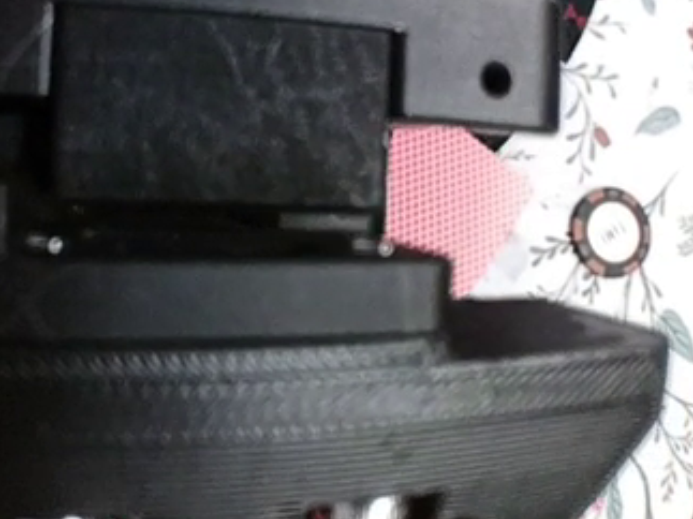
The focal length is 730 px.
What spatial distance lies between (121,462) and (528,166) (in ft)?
0.905

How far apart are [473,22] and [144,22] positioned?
2.7 centimetres

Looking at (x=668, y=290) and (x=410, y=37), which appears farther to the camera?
(x=668, y=290)

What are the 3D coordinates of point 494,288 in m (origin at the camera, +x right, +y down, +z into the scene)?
(0.061, 0.012, 0.297)

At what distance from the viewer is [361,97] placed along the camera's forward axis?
0.195 ft

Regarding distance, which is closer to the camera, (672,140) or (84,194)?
(84,194)

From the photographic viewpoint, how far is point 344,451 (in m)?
0.056

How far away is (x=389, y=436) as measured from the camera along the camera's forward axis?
0.188 ft

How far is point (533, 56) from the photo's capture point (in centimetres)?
6.1

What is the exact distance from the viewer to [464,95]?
0.060 metres

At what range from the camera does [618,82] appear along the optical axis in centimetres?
31.6

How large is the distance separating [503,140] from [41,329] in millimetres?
276

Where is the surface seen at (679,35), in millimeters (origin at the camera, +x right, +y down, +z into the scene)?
(165, -109, 324)

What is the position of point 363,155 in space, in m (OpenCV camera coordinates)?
(0.001, -0.009, 0.062)

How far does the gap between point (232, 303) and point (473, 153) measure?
0.255 metres

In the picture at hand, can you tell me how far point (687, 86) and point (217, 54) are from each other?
32.7 centimetres

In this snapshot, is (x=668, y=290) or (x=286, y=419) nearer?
(x=286, y=419)

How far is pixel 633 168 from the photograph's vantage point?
1.027 feet

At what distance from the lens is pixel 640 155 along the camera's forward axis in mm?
314

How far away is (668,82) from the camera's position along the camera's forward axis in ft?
1.050
